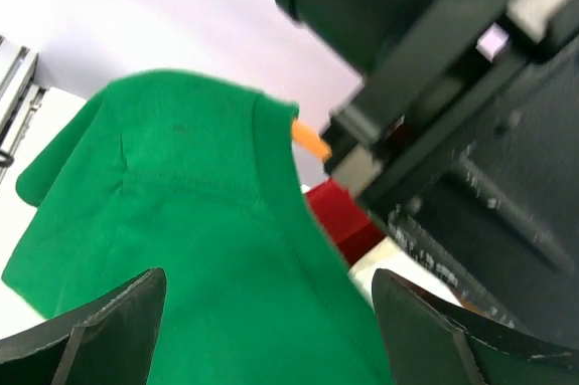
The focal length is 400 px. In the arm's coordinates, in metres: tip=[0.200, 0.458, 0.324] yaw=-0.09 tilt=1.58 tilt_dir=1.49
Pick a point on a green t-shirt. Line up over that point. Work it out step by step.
Green t-shirt: at (170, 174)
Where the gripper would land: (267, 277)
Gap right in the image ≈ -0.035 m
Gap up in the image ≈ 0.068 m
Image right, in the arm's axes = (cos(yaw), sin(yaw)) = (cos(-0.09), sin(-0.09)) = (0.996, -0.090)
Image up, in the arm's axes = (-sin(yaw), cos(yaw)) = (0.090, 0.996)
Move = gap right × image right + gap up × image up = -0.035 × (0.996, -0.090) + 0.068 × (0.090, 0.996) = (-0.029, 0.071) m
Goal = tip + move = (0.200, 0.458) + (-0.029, 0.071) = (0.171, 0.529) m
Length of the move = √((-0.029)² + 0.071²) = 0.077 m
Lined up already (within 0.02 m)? 0.077 ≥ 0.02, so no
